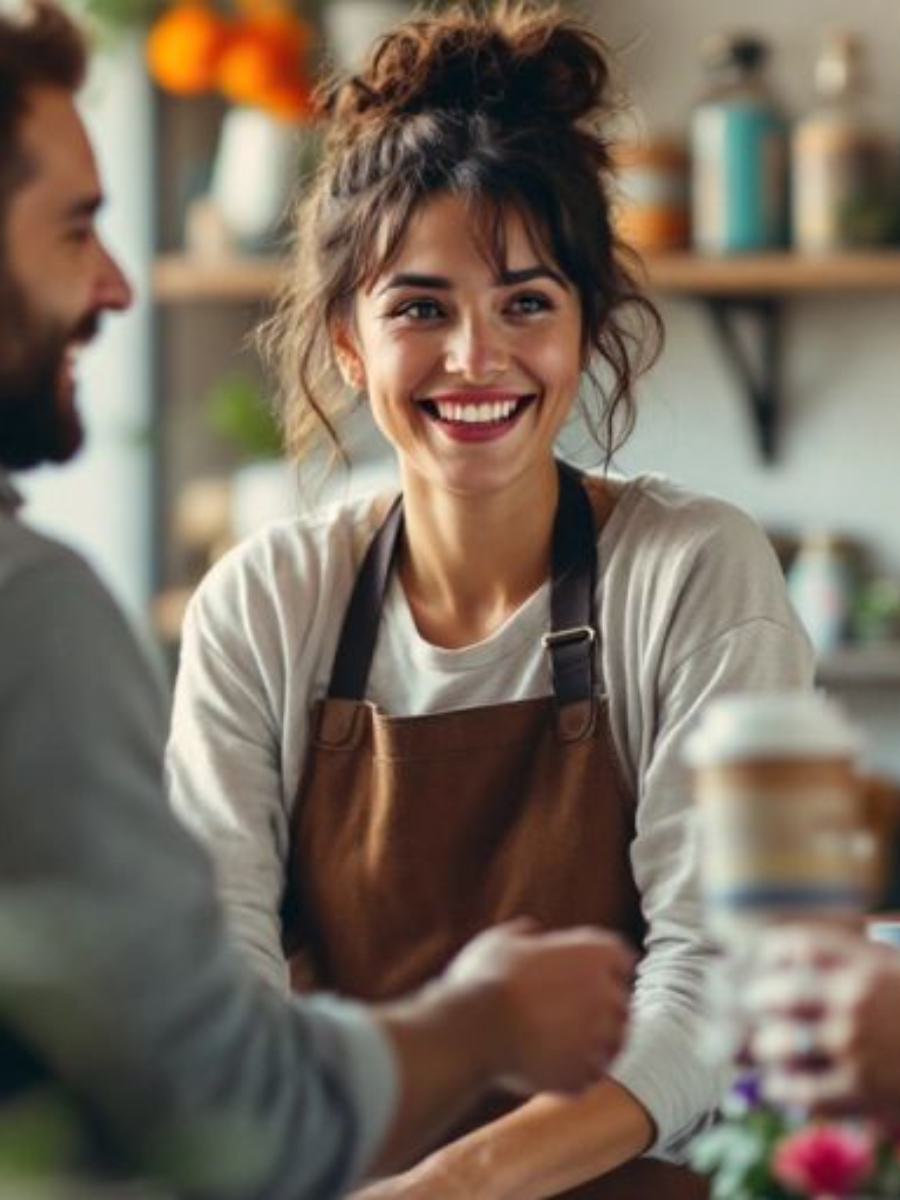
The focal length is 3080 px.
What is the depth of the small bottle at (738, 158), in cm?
439.8
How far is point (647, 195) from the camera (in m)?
4.430
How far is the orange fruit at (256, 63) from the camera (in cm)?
437.5
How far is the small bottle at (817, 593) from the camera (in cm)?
444.5
